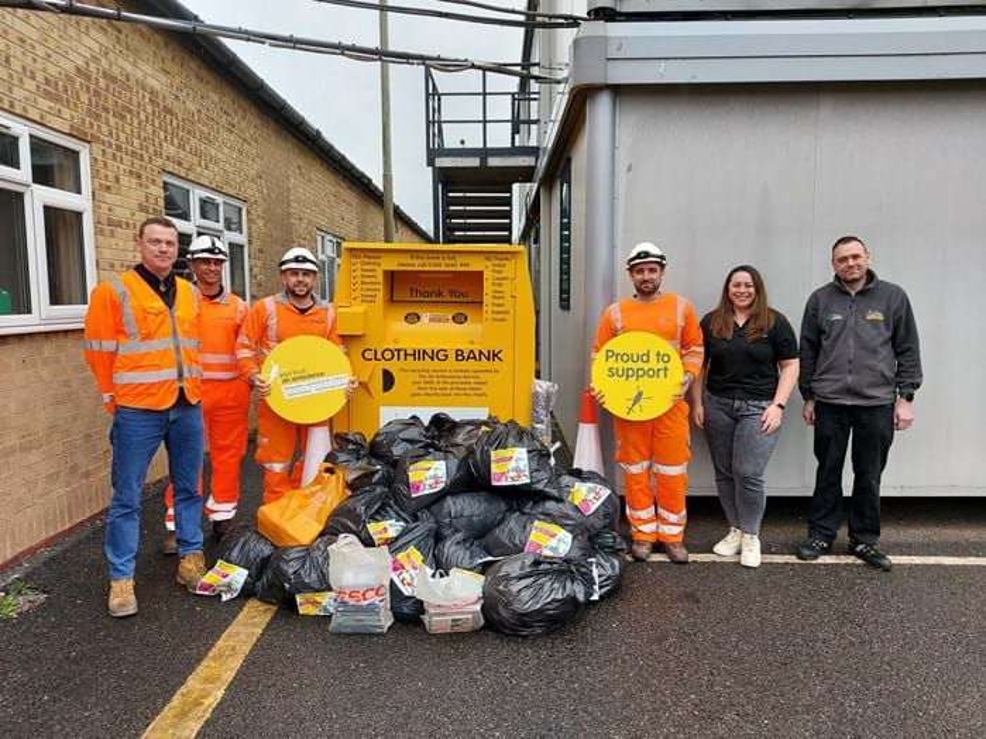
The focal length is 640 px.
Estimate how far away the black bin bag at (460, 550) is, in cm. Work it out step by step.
Edge pixels: (433, 555), (493, 558)
Real size ~ 29.7 cm
Apparent size = sqrt((493 - 433)**2 + (558 - 555)**2) = 60 px
Depth = focal length * real size / apparent size = 640 * 29.7 / 60 = 316.8 cm
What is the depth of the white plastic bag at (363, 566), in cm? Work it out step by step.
Edge pixels: (328, 562), (391, 562)
Real size ~ 28.9 cm
Apparent size = 391 - 328 = 63 px
Depth = focal length * real size / apparent size = 640 * 28.9 / 63 = 293.6 cm
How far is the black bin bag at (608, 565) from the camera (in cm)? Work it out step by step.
Edge pixels: (606, 530), (604, 599)
Real size ~ 36.0 cm
Apparent size = sqrt((606 - 604)**2 + (599 - 530)**2) = 69 px
Depth = focal length * real size / apparent size = 640 * 36.0 / 69 = 333.9 cm
